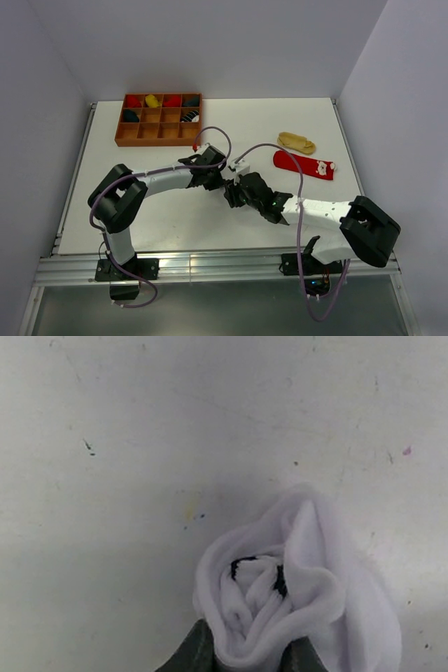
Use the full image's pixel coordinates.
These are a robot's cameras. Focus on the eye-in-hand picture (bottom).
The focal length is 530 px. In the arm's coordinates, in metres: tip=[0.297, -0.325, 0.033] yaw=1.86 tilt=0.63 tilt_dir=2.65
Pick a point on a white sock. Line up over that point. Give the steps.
White sock: pixel (305, 600)
Spot straight below the gripper: (226, 600)
Offset right in the picture ≈ 0.008 m
Offset up in the picture ≈ 0.016 m
Picture right, in the arm's axes = (cos(yaw), sin(yaw)) = (cos(1.86), sin(1.86)) = (-0.285, 0.958)
Picture up, in the arm's axes = (-sin(yaw), cos(yaw)) = (-0.958, -0.285)
Move = offset right · picture right + offset up · picture up = 0.008 · (-0.285, 0.958) + 0.016 · (-0.958, -0.285) = (-0.018, 0.003) m
Target = tip + move = (0.297, -0.325) + (-0.018, 0.003) = (0.279, -0.322) m
Distance to move = √((-0.018)² + 0.003²) = 0.018 m
Lined up before the move (within 0.02 m)? 0.018 < 0.02, so yes
